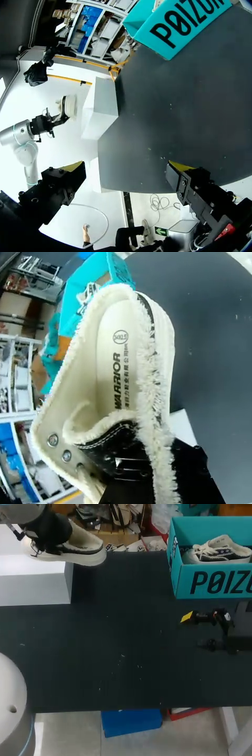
### the depth at the spot at 149,283?
A. 43 centimetres
B. 66 centimetres
A. 43 centimetres

### Depth to the spot at 177,313, please.
A. 74 centimetres
B. 35 centimetres
B. 35 centimetres

### What's the z-distance of the spot at 76,314 from the camera?
A. 41 centimetres
B. 71 centimetres
A. 41 centimetres

### Is it the spot at 220,429 or the spot at 158,272 that's farther from the camera?
A. the spot at 158,272
B. the spot at 220,429
A. the spot at 158,272

### how far away is the spot at 244,482 from the camera in this shot
A. 126 centimetres
B. 36 centimetres
C. 19 centimetres
D. 67 centimetres
C. 19 centimetres

### Give me the range from the camera to the spot at 245,439.
A. 11 centimetres
B. 22 centimetres
B. 22 centimetres

